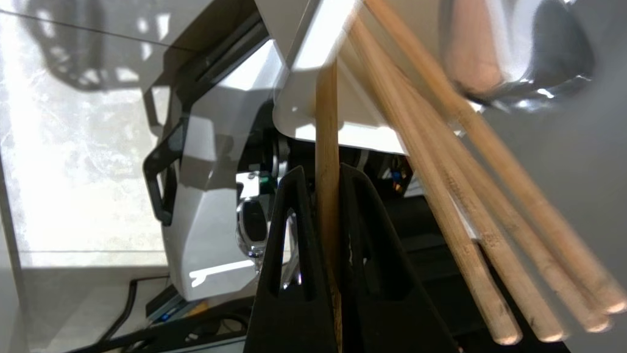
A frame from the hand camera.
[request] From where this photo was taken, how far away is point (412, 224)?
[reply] 489 mm
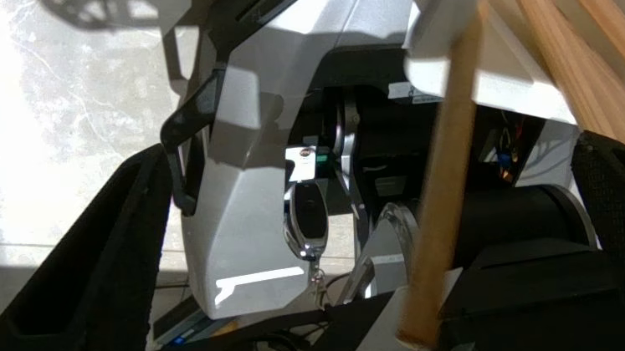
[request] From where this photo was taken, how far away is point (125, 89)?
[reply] 815 mm
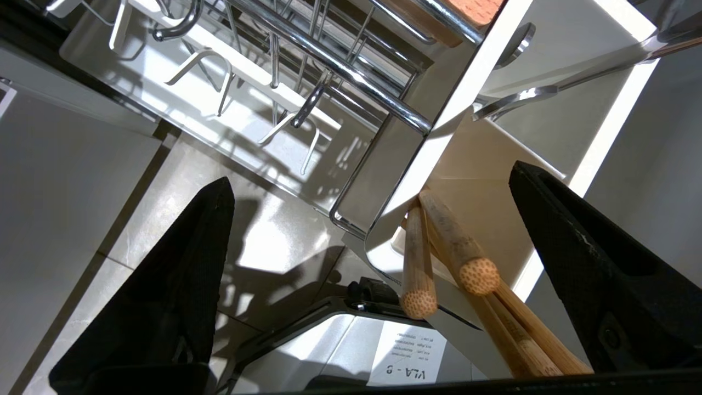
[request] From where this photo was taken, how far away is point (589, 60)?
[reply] 190 mm
